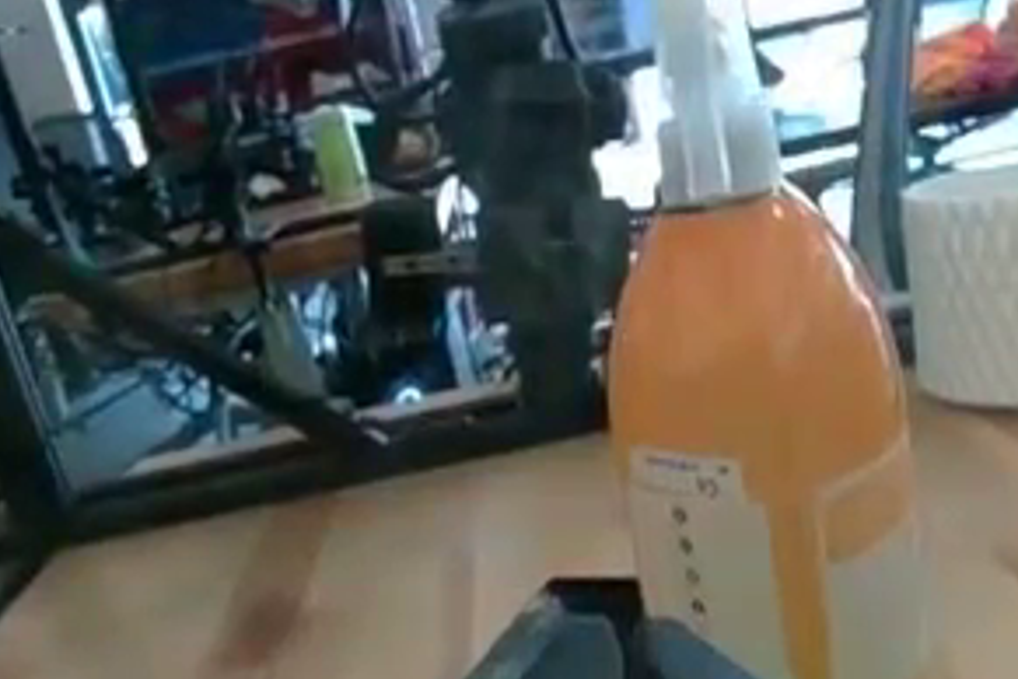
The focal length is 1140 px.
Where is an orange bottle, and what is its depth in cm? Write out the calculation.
Position in the image: (760, 421)
Edge pixels: (609, 394), (893, 352)
Size in the image = sqrt((893 - 609)^2 + (394 - 352)^2) = 287 px
True size: about 7.9 cm
Depth = focal length * true size / size in the image = 1140 * 7.9 / 287 = 31.4 cm
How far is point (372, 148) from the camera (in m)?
2.638
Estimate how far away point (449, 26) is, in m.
0.595
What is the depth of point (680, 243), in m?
0.303
